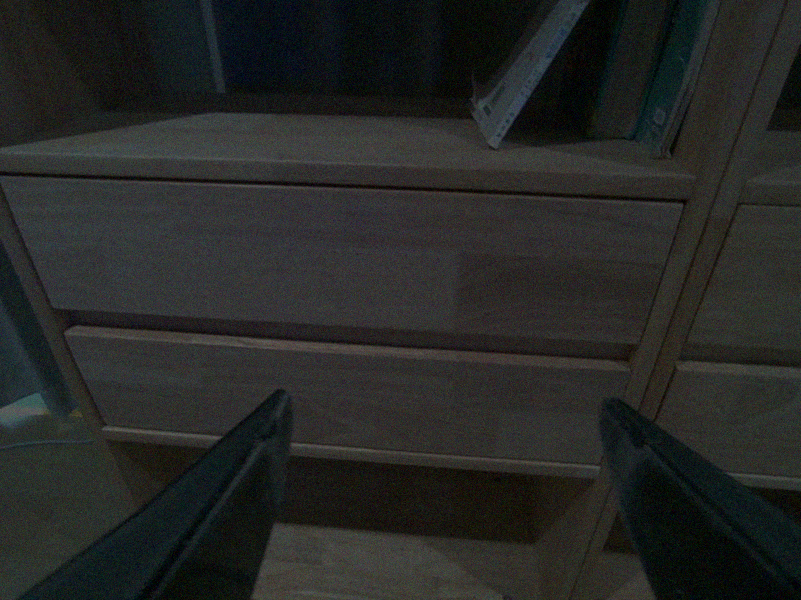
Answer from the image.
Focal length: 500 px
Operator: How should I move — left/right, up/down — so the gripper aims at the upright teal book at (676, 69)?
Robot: Slide 20.5 centimeters to the right and 3.7 centimeters up.
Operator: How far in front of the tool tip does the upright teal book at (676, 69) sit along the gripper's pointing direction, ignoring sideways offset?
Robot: Around 34.3 centimeters forward.
